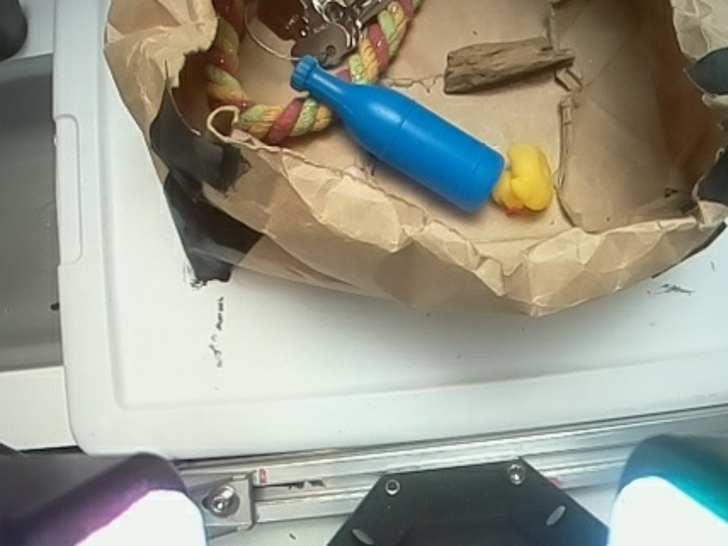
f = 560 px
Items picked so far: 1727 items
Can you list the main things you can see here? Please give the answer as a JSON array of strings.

["blue bottle", "yellow rubber duck", "multicoloured rope", "piece of wood", "metal keys or tags", "brown paper bag", "white plastic lid or tray", "metal rail"]

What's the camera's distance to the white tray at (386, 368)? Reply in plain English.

Close to 0.287 meters.

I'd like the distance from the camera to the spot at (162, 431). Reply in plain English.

Maybe 0.290 meters.

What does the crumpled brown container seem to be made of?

Brown paper

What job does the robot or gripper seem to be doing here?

Probably picking objects from a bag

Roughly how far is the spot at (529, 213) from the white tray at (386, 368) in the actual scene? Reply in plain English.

Looks like 0.108 meters.

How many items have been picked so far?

1727 items

